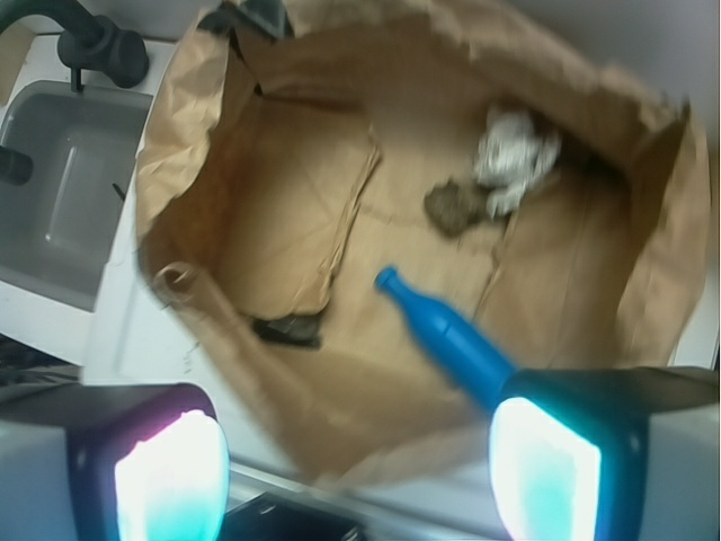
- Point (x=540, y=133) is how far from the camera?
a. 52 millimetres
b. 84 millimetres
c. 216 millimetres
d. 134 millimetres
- c. 216 millimetres
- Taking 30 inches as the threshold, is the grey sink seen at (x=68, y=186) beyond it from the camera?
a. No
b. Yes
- a. No
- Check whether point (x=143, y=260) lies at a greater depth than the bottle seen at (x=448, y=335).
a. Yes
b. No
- b. No
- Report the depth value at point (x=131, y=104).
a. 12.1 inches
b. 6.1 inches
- a. 12.1 inches
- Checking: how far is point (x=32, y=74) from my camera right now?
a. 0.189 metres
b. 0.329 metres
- b. 0.329 metres
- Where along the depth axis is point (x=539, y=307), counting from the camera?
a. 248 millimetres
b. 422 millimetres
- a. 248 millimetres
